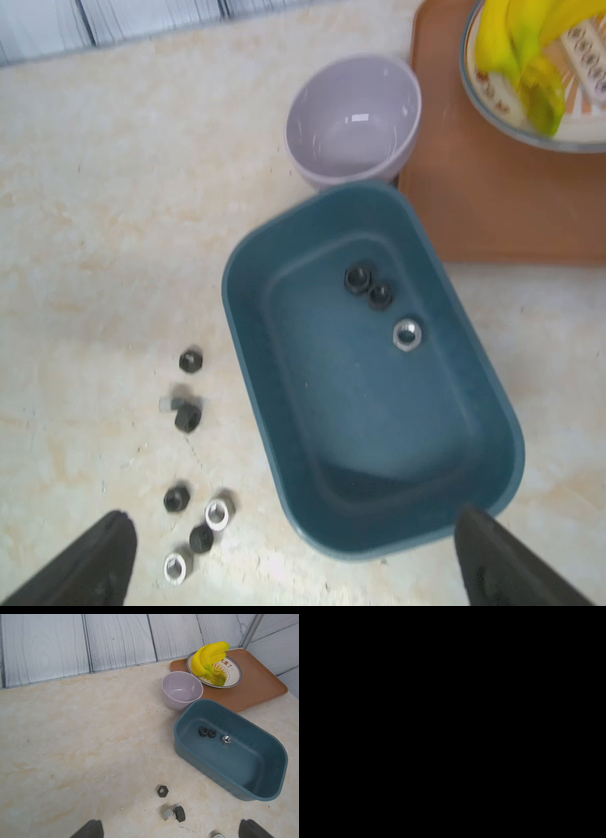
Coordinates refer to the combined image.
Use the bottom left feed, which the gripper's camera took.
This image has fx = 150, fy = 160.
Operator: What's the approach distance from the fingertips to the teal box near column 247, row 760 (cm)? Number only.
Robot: 24.9
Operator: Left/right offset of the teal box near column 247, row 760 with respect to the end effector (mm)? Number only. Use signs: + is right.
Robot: 207
